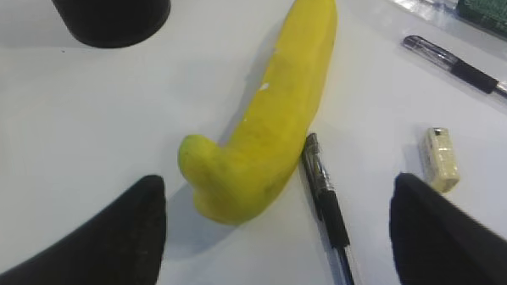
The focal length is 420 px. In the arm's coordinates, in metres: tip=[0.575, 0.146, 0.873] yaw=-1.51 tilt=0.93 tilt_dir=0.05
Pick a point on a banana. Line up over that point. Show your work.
Banana: at (236, 179)
Where the gripper would land: (271, 273)
Gap right in the picture: about -0.016 m
Gap up in the picture: about 0.025 m
Picture right, in the arm's axes = (cos(yaw), sin(yaw)) = (cos(-1.51), sin(-1.51)) = (0.061, -0.998)
Picture up, in the arm's axes = (-sin(yaw), cos(yaw)) = (0.998, 0.061)
Move = gap right * picture right + gap up * picture up = -0.016 * (0.061, -0.998) + 0.025 * (0.998, 0.061) = (0.024, 0.017) m
Target = tip + move = (0.575, 0.146) + (0.024, 0.017) = (0.599, 0.163) m
Distance to move = sqrt(0.024^2 + 0.017^2) = 0.029 m
Lined up before moving (within 0.02 m)? 0.029 >= 0.02, so no
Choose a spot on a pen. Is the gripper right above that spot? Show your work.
Pen: at (323, 194)
Where the gripper would land: (271, 273)
Gap right in the picture: about 0.030 m
Gap up in the picture: about 0.040 m
Picture right, in the arm's axes = (cos(yaw), sin(yaw)) = (cos(-1.51), sin(-1.51)) = (0.061, -0.998)
Picture up, in the arm's axes = (-sin(yaw), cos(yaw)) = (0.998, 0.061)
Move = gap right * picture right + gap up * picture up = 0.030 * (0.061, -0.998) + 0.040 * (0.998, 0.061) = (0.042, -0.027) m
Target = tip + move = (0.575, 0.146) + (0.042, -0.027) = (0.617, 0.119) m
Distance to move = sqrt(0.042^2 + (-0.027)^2) = 0.050 m
Lined up (within 0.02 m)? 0.050 >= 0.02, so no
